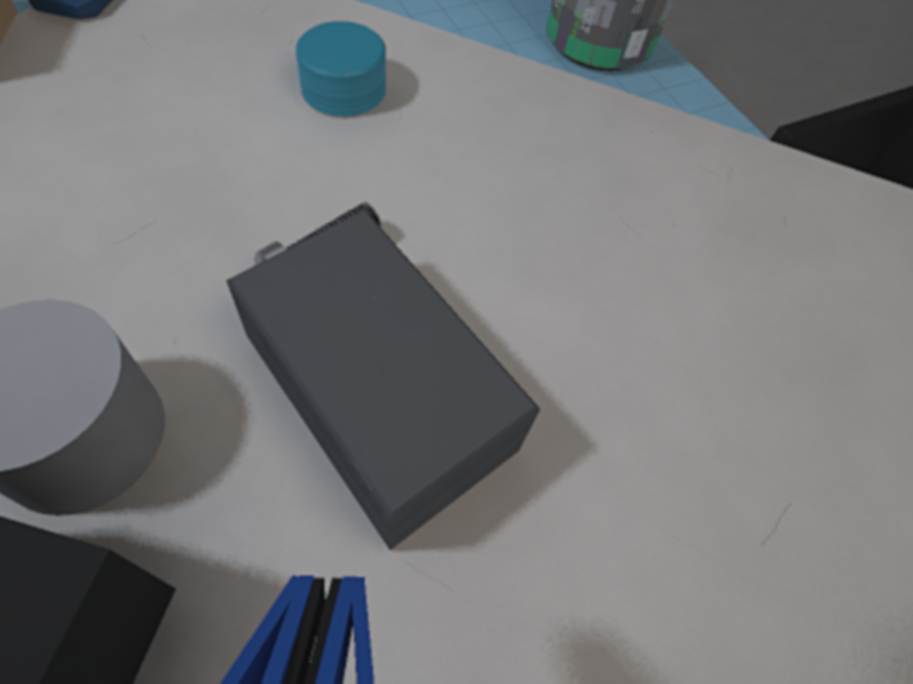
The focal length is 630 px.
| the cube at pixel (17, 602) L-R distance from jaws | 2.4 inches to the left |
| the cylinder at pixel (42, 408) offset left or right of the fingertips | 3.0 inches to the left |
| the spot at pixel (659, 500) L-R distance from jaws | 3.1 inches to the right |
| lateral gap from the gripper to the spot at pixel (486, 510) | 1.1 inches to the right |
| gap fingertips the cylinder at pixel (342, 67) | 7.9 inches |
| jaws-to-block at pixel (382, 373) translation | 0.0 inches to the right, 0.1 inches up, 2.8 inches forward |
